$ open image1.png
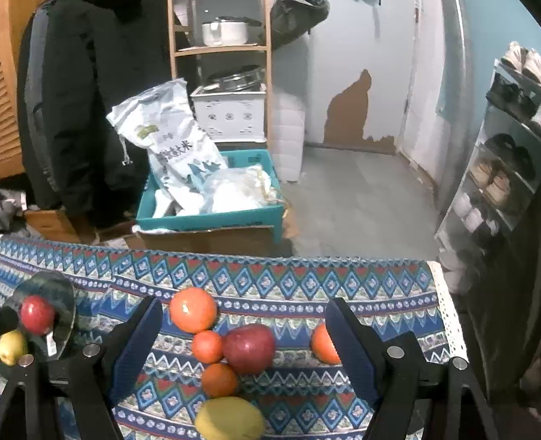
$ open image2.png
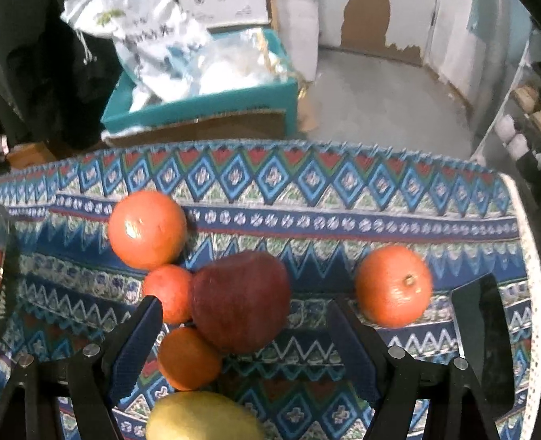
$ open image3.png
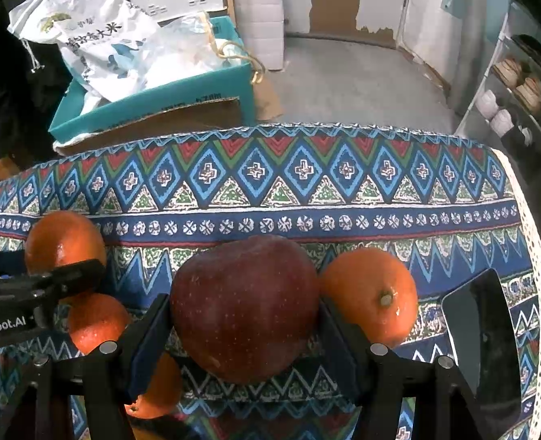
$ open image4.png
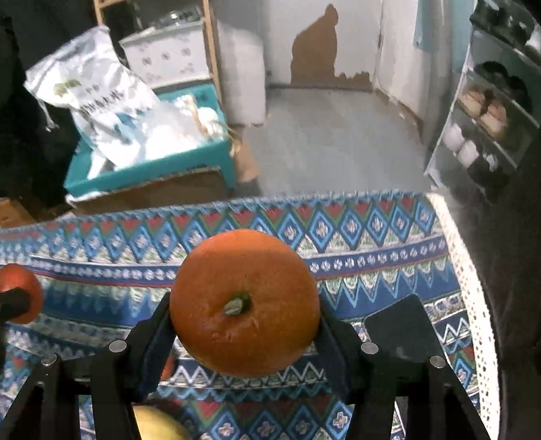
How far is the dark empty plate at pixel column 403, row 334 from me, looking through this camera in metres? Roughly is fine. 0.21
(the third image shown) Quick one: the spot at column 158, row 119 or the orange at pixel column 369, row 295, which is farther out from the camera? spot at column 158, row 119
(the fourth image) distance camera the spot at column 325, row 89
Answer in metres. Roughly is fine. 1.42
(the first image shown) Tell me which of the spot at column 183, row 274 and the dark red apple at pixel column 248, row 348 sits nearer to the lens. dark red apple at pixel column 248, row 348
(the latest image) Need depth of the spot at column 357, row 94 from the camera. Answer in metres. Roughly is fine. 1.40
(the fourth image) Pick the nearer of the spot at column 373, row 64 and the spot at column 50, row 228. spot at column 50, row 228
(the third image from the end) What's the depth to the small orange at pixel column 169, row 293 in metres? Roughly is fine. 0.16
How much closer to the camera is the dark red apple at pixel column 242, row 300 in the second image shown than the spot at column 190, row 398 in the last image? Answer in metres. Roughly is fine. 0.05
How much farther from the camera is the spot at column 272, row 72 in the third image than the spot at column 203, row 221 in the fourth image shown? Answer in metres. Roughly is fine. 0.64
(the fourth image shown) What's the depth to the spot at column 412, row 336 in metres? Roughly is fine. 0.21
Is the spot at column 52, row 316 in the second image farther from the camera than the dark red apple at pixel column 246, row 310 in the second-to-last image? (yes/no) yes
